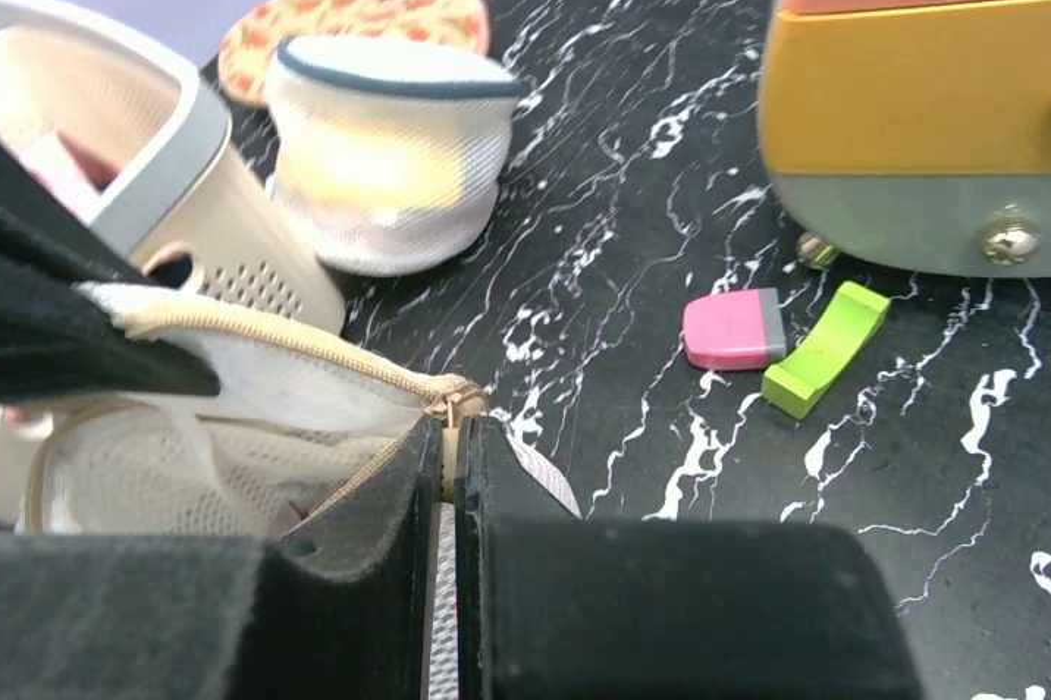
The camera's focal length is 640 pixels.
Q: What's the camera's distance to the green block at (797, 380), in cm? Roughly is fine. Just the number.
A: 33
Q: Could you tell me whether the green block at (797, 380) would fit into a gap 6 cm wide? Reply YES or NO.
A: YES
